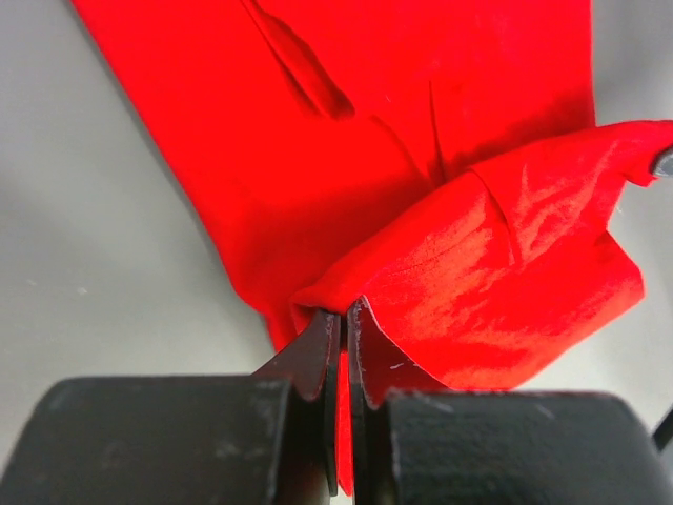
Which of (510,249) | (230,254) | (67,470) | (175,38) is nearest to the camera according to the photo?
(67,470)

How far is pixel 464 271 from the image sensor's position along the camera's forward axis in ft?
0.636

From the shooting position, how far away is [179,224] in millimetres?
162

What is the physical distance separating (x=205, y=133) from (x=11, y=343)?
104 mm

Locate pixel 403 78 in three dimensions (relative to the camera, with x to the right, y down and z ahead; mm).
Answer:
(28, -80, 187)

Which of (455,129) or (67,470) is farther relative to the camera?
(455,129)

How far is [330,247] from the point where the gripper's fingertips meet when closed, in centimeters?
4.3

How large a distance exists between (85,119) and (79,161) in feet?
0.048

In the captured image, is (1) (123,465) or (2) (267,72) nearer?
(1) (123,465)

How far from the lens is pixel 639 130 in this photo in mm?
200

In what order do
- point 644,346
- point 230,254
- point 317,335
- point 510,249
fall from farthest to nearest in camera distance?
point 644,346, point 510,249, point 230,254, point 317,335

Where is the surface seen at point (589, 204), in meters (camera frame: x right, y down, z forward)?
(0.137, -0.027, 0.226)

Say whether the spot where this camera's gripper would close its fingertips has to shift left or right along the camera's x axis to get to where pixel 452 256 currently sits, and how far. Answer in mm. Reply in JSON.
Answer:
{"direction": "right", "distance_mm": 49}

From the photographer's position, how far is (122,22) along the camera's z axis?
0.450 feet

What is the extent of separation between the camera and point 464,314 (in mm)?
206

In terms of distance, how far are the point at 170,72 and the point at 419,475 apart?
0.158 meters

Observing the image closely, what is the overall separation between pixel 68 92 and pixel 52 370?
0.102 m

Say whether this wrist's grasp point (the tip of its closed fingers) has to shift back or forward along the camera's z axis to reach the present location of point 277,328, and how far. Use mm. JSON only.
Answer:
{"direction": "forward", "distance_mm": 33}

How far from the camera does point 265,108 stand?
0.167 m

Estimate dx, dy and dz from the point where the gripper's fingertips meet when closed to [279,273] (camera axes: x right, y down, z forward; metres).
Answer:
(-0.028, -0.011, 0.028)

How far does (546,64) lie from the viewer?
0.219 m

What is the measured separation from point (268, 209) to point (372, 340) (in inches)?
3.66

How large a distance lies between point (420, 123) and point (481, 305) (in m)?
0.096

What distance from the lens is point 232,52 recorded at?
15.6cm

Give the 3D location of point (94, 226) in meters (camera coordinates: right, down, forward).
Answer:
(-0.091, -0.010, 0.149)

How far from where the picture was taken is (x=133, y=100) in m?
0.144
